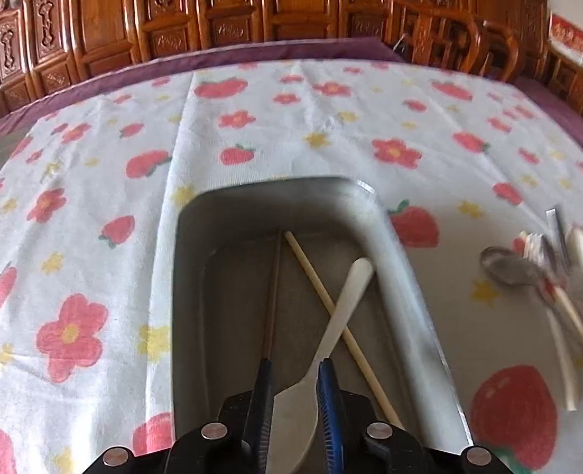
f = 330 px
**Question:** am i right that the metal tray at (409,299) is further from camera than the surface at (288,318)
Write 1 for yes and 0 for no.
**Answer:** 0

**Question:** Please tell me the depth of the pale wooden chopstick at (355,352) as seen from the camera.
**Answer:** ~17.7 cm.

**Question:** how far away is the surface at (169,422) from the camera in this shot
**Answer:** ~15.3 cm.

**Question:** Give the depth of the surface at (188,246) relative to the camera.
**Answer:** ~18.6 cm.

**Question:** From this vantage point, how far off is the surface at (163,390)?
**Answer:** ~16.6 cm.

